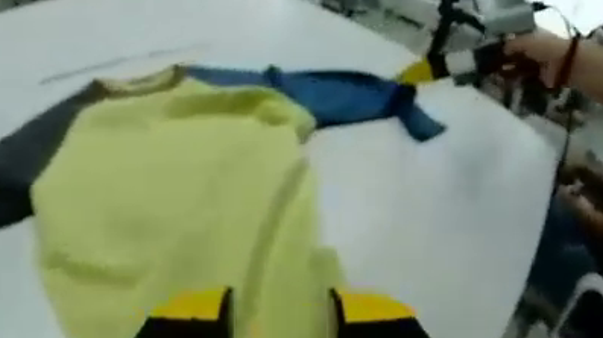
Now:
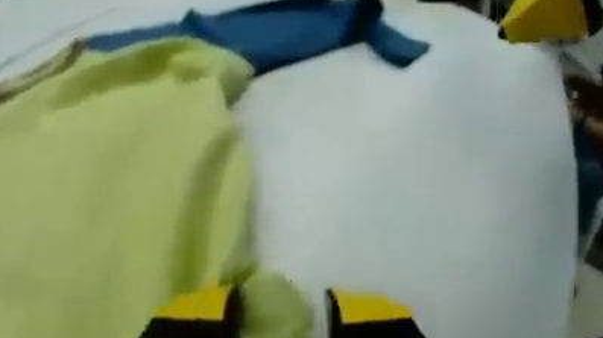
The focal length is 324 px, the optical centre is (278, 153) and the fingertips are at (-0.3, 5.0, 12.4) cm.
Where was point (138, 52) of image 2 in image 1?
[238, 93]
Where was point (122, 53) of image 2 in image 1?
[225, 91]
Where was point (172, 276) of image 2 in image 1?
[251, 268]
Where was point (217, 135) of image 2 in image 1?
[292, 174]
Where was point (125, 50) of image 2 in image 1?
[228, 89]
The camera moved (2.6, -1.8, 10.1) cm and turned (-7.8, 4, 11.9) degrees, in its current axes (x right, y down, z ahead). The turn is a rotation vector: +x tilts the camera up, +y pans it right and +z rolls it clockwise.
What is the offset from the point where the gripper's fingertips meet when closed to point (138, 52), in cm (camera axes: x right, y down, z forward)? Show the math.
Match in image 1: (238, 93)
Lens distortion: too large to triangulate
Depth ~ 24.0 cm
Right of the camera ~ -11.5 cm
Down from the camera ~ -8.4 cm
From the fingertips = (right, down, depth) - fingertips = (-11.5, -8.4, 24.0) - (-0.3, 5.0, 12.4) = (-11.2, -13.4, 11.6) cm
Is that point where the fingertips would close? no
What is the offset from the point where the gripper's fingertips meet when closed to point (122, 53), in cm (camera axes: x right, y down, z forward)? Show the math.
Match in image 1: (225, 91)
Lens distortion: too large to triangulate
Depth ~ 23.8 cm
Right of the camera ~ -13.0 cm
Down from the camera ~ -8.3 cm
From the fingertips = (right, down, depth) - fingertips = (-13.0, -8.3, 23.8) - (-0.3, 5.0, 12.4) = (-12.7, -13.3, 11.4) cm
Is that point where the fingertips would close? no
